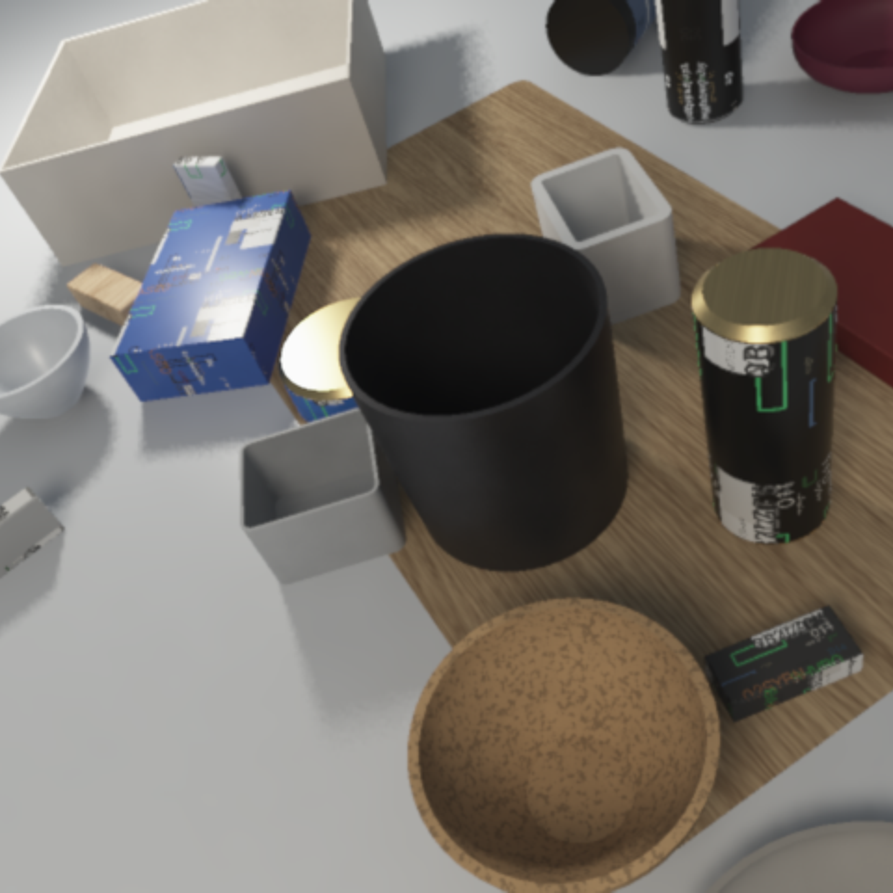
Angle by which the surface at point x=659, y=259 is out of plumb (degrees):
0
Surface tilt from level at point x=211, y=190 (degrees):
90
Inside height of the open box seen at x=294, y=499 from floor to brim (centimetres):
4
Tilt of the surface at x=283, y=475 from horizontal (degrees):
90
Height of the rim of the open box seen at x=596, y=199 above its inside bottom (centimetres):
5
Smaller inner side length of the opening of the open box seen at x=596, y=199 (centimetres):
5
